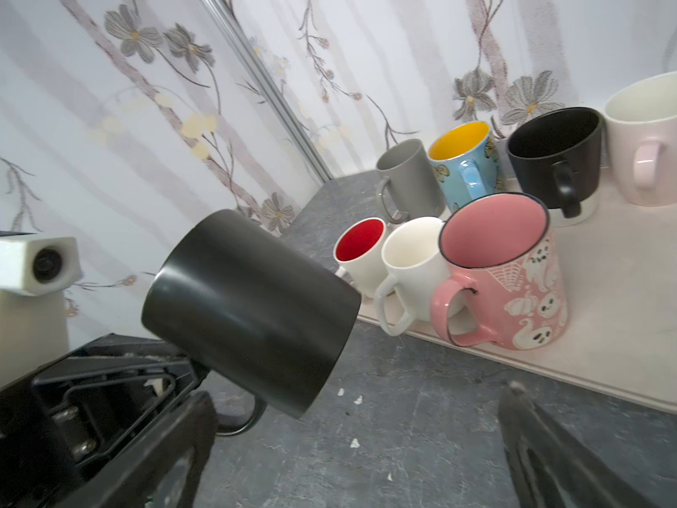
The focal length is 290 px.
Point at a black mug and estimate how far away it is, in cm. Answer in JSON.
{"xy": [560, 163], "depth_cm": 28.4}
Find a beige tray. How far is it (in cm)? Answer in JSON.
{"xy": [645, 346], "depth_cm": 22.9}
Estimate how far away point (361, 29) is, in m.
0.596
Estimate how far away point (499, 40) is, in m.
0.490
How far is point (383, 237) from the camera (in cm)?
37.9
